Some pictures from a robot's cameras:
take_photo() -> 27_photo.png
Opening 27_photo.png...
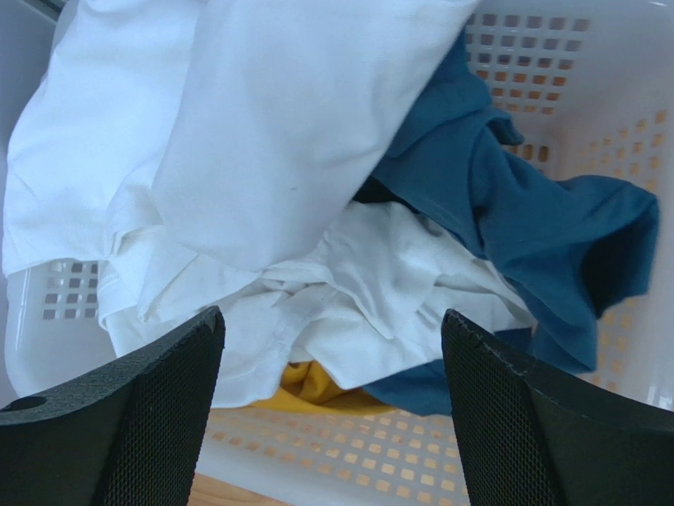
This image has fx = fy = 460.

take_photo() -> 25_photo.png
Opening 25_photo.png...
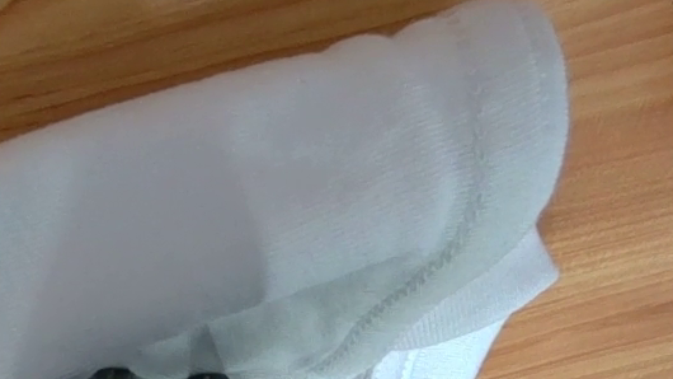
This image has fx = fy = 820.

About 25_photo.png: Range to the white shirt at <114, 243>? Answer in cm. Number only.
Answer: 11.5
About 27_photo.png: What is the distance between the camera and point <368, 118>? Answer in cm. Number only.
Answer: 17.7
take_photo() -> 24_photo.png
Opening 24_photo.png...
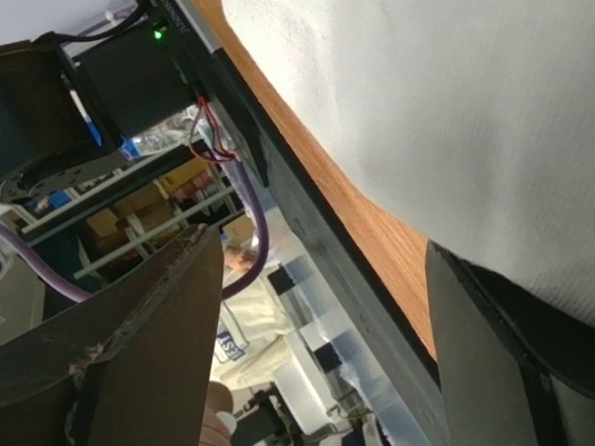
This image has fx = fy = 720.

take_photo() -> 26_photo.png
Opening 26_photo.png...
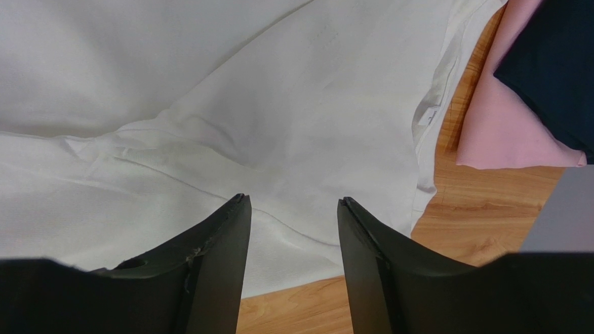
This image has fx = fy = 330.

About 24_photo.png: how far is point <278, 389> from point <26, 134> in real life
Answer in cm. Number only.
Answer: 79.8
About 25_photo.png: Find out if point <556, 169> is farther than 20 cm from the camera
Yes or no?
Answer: no
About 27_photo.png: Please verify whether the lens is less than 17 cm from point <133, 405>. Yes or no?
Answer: yes
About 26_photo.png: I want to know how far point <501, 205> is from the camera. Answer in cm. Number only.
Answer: 36.8
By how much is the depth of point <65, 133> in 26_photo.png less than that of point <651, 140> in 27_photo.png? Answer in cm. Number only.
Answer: 6.3
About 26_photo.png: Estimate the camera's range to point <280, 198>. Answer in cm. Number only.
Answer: 20.7
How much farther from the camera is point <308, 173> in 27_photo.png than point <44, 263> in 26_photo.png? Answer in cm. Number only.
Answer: 15.3
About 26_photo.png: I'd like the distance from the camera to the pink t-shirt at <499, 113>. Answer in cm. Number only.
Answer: 24.7
